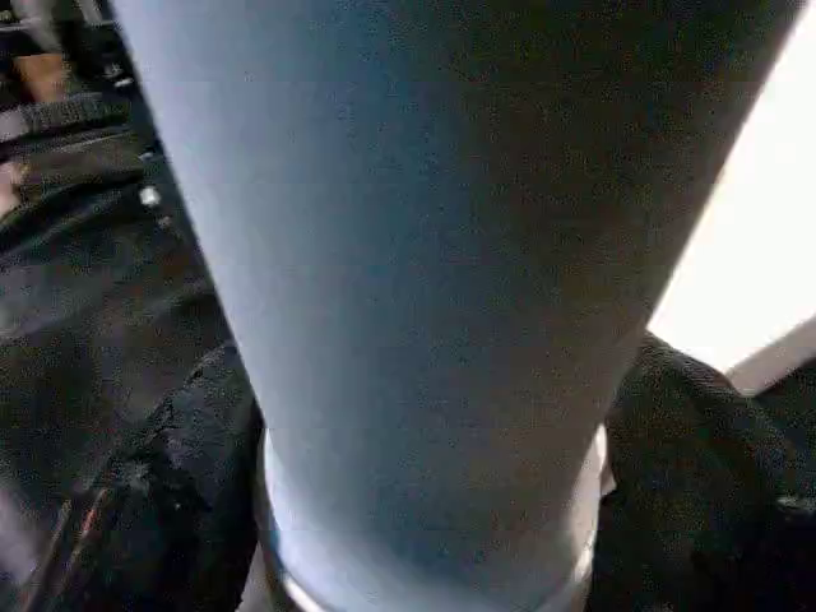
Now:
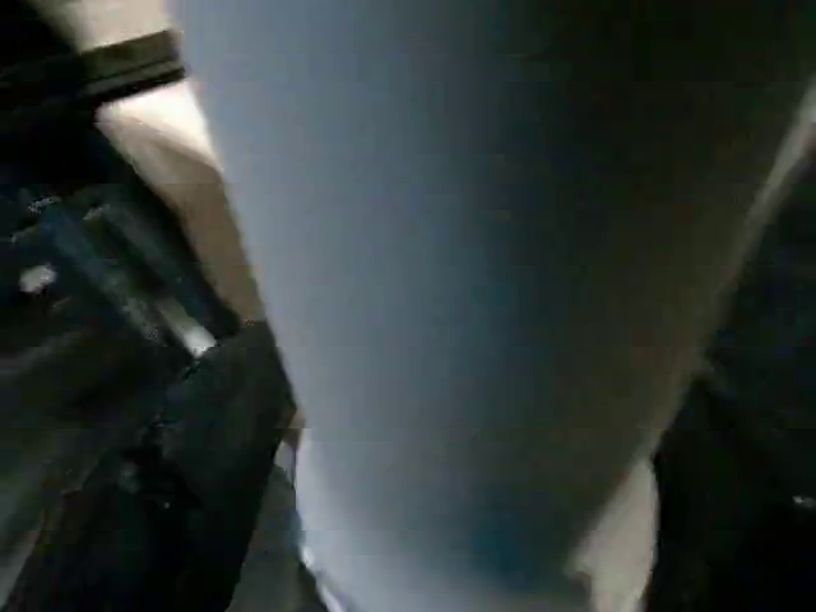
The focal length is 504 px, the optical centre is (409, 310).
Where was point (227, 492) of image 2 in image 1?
on the gripper
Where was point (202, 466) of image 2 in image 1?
on the gripper
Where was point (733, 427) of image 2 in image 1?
on the gripper
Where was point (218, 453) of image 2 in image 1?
on the gripper
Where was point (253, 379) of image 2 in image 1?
on the gripper
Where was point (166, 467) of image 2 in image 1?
on the gripper
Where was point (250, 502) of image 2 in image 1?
on the gripper
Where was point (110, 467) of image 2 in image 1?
on the gripper
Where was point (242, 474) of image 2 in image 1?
on the gripper
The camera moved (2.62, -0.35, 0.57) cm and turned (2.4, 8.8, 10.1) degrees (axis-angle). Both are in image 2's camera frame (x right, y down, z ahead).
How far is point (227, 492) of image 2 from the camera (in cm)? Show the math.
In image 1: it moves with the camera, so can't triangulate
Depth ≈ 6.7 cm
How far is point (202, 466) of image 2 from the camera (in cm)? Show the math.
In image 1: it moves with the camera, so can't triangulate
Depth ≈ 6.5 cm
